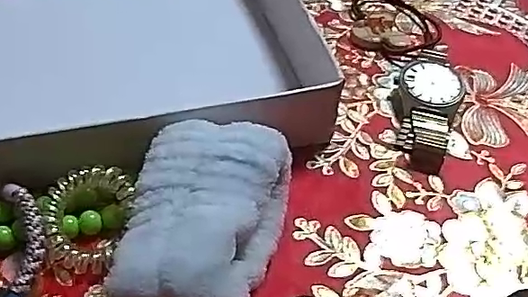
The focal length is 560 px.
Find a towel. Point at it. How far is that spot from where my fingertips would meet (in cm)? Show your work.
Where the fingertips would meet: at (257, 291), depth ≈ 12.9 cm
Towel: at (211, 193), depth ≈ 18.3 cm
Ahead = object depth − fingertip depth = 18.3 − 12.9 = 5.4 cm
Right of the fingertips ≈ -1.5 cm
Down from the fingertips ≈ -1.8 cm
Straight-line distance = √(ahead² + right² + down²) = √(5.4² + (-1.5)² + (-1.8)²) = 5.9 cm
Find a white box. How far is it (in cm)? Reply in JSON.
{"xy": [26, 63], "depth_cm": 29.8}
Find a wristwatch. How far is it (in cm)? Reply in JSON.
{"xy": [426, 100], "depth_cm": 26.6}
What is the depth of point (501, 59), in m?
0.320
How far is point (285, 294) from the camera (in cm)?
19.7
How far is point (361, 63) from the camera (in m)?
0.309
